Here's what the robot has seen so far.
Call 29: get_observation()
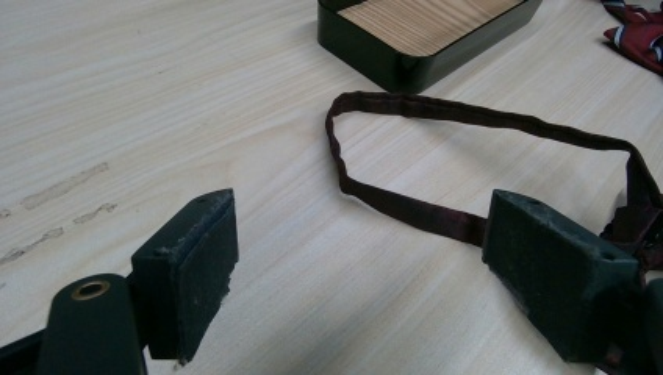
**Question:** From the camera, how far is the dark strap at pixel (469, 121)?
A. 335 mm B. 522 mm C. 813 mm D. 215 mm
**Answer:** D.

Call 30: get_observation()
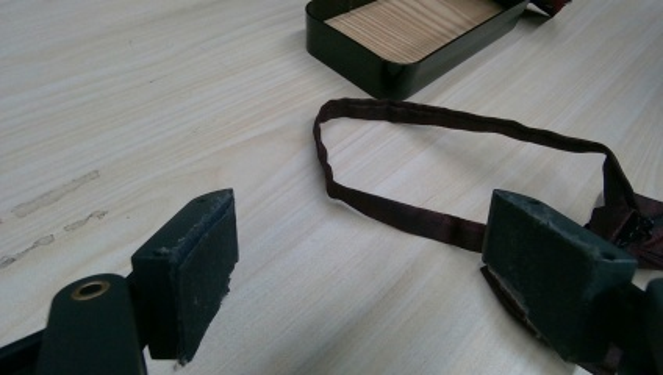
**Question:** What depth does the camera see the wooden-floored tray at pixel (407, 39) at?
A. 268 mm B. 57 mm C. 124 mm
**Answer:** A.

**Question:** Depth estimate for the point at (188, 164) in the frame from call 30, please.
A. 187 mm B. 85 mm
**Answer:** A.

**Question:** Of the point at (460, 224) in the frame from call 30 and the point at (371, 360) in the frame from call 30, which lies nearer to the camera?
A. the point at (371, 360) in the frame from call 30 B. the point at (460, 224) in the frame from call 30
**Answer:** A.

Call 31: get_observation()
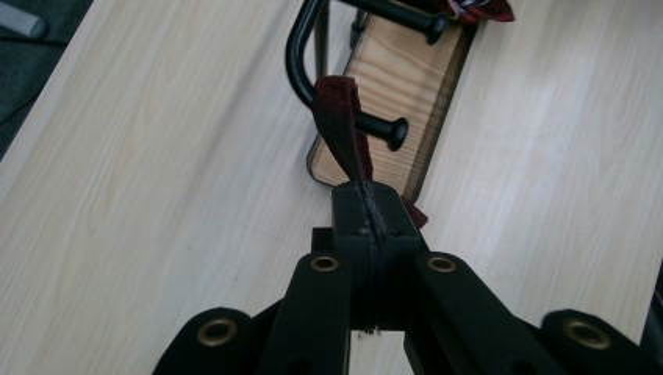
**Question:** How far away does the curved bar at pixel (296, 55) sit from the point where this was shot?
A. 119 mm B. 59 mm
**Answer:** A.

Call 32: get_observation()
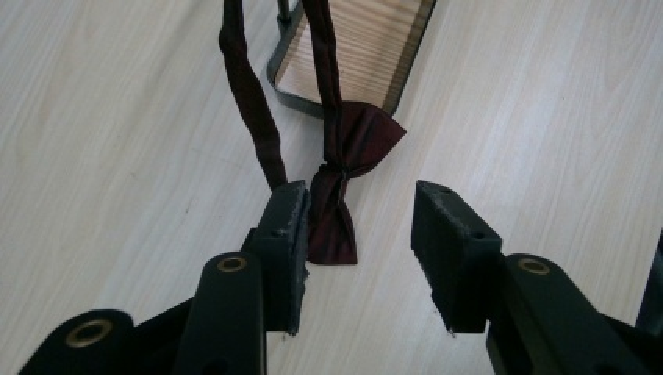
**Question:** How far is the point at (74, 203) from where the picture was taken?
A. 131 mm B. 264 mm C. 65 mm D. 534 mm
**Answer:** B.

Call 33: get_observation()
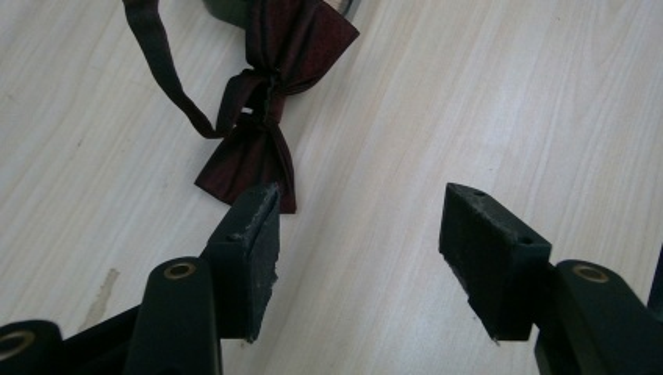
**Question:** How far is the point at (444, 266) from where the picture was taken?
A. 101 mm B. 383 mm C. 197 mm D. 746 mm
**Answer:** C.

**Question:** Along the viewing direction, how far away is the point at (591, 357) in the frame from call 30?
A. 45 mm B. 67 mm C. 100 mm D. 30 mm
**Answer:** B.

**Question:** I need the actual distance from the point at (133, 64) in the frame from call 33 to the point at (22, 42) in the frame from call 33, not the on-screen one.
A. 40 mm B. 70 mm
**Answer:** B.

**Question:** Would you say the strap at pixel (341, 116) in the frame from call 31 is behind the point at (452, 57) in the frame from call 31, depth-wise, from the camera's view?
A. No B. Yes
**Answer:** A.

